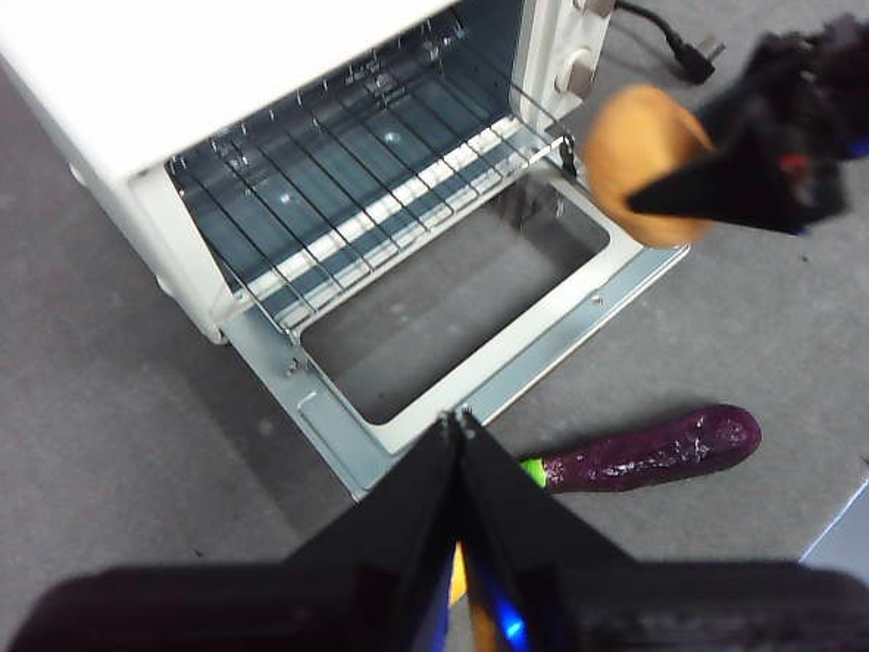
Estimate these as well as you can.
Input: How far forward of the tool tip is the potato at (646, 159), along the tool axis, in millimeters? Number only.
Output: 231
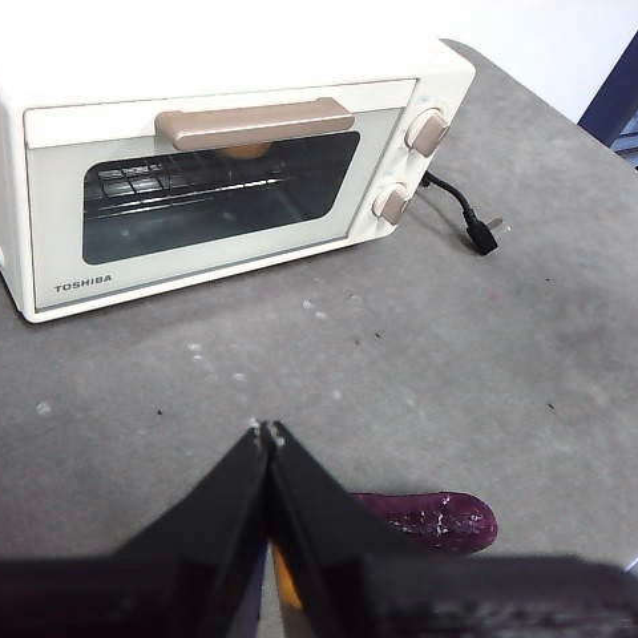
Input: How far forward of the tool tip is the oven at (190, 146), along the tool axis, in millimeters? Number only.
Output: 260
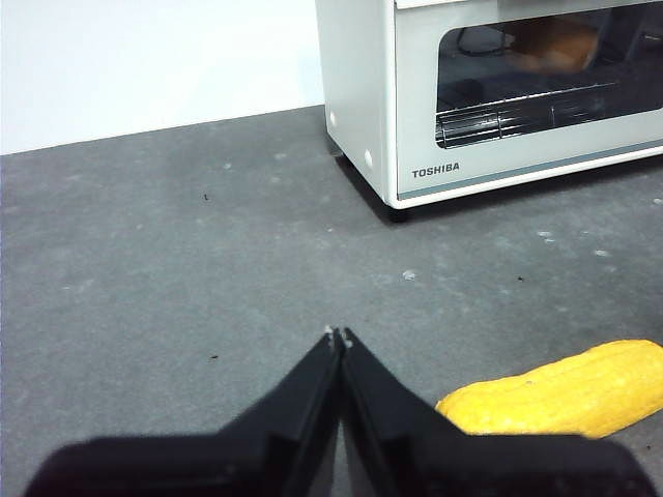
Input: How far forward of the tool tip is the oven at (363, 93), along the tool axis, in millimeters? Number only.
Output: 303
